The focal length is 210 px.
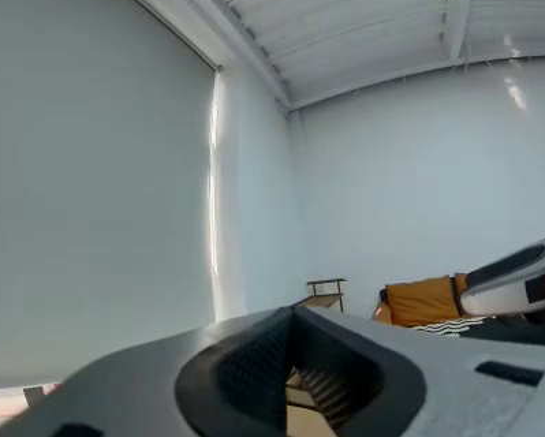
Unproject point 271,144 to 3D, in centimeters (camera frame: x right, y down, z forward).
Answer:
(-1.7, -65.4, 174.4)

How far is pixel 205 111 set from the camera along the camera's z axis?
4.397 feet

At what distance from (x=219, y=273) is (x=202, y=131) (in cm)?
92.4

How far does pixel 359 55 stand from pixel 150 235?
2.44 meters

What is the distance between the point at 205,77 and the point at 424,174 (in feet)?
6.81

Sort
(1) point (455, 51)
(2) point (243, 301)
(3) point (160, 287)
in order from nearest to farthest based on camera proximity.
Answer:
(3) point (160, 287) → (2) point (243, 301) → (1) point (455, 51)

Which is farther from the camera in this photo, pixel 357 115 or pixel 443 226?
pixel 357 115

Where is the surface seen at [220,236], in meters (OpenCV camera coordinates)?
(-0.307, 0.110, 1.211)

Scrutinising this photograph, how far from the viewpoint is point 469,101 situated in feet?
4.63

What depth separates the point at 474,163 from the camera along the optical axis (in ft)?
4.51

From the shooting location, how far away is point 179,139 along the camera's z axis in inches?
43.79

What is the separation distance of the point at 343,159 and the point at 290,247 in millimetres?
1088

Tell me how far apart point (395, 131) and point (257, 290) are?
1956mm

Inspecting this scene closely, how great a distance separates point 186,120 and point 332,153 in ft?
4.88

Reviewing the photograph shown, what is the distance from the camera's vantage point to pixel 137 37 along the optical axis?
0.84m

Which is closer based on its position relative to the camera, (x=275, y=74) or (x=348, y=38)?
(x=348, y=38)

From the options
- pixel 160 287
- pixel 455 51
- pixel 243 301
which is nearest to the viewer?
pixel 160 287

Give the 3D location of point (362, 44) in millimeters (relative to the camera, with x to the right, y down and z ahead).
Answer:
(875, -1743, 1551)

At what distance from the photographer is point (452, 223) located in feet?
4.73

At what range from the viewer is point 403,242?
5.361 ft

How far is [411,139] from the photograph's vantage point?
1.70 m

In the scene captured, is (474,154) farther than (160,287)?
Yes

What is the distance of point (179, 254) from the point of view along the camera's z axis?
100.3 centimetres
